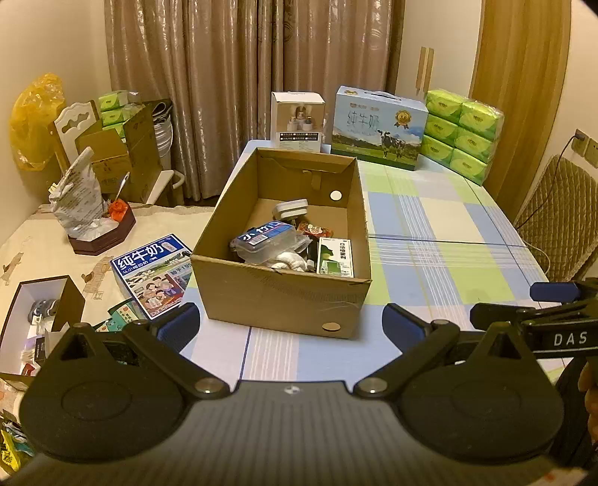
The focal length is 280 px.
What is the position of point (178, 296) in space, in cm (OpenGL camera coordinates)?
(-26.9, -13.9, -62.1)

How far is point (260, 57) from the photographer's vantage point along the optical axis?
133.7 centimetres

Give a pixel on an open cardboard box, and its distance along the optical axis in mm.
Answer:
[283,299], 336 mm

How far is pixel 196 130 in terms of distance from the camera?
1.630m

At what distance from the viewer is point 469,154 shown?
74.9cm

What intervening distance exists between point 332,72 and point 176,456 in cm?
169.2

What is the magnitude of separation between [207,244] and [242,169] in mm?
185

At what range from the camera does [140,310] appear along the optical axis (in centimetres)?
57.4

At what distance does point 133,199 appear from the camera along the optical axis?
1.110 metres

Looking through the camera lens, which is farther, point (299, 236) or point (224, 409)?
point (299, 236)

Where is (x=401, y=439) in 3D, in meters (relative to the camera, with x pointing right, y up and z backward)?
(0.022, -0.039, -0.041)

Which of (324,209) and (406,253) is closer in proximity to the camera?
(406,253)

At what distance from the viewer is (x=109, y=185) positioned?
40.59 inches

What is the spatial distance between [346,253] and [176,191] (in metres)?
1.475

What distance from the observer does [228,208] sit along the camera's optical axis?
44.6cm

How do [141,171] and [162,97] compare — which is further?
[162,97]

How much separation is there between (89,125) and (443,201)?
1.615 m

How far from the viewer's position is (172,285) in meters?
0.646
